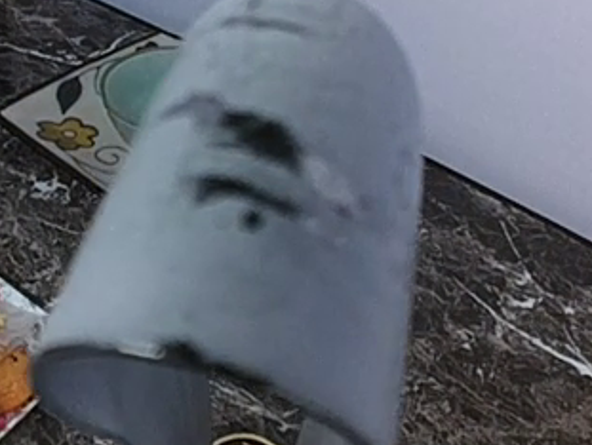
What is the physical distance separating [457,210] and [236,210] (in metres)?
0.492

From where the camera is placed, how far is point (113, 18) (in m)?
0.660

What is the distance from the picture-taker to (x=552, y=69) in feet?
1.627

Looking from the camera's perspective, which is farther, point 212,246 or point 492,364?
point 492,364

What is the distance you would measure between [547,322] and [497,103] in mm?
193

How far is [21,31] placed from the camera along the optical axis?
2.009ft

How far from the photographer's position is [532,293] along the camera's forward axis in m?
0.475

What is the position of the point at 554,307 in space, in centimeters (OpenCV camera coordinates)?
(19.6, 6.7, 46.9)

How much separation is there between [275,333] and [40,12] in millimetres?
695

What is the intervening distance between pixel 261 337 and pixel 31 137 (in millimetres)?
470

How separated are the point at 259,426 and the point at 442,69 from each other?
0.346 m

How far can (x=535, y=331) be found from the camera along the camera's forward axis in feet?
1.470

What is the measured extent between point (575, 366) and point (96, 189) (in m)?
0.366

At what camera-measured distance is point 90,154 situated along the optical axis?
1.565 feet

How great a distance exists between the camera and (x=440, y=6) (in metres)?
0.519

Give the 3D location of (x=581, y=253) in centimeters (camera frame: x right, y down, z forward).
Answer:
(24.1, 3.1, 51.8)

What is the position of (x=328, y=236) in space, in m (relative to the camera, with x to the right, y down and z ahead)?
(0.003, 0.001, 0.063)

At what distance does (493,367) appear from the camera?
41.8cm

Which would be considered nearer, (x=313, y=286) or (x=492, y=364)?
(x=313, y=286)

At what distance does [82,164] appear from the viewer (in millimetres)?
465
